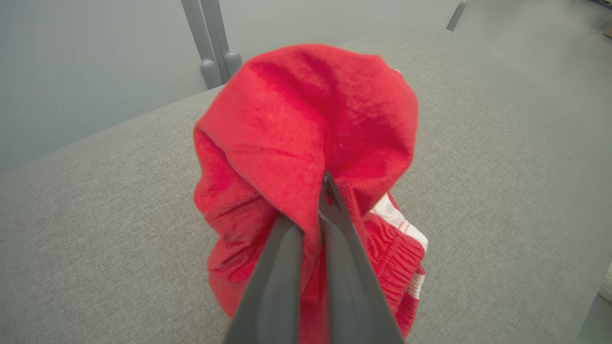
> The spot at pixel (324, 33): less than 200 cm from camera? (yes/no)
yes
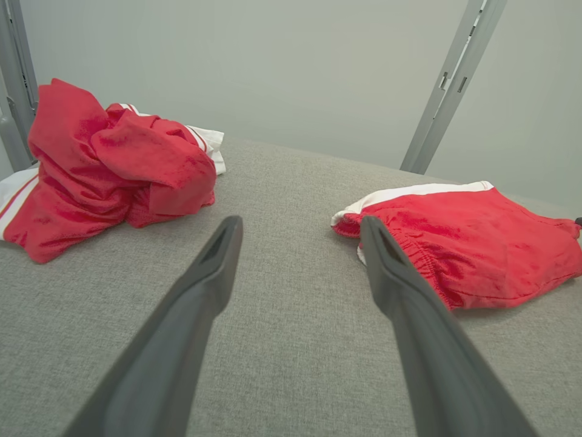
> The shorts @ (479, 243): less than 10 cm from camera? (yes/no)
no
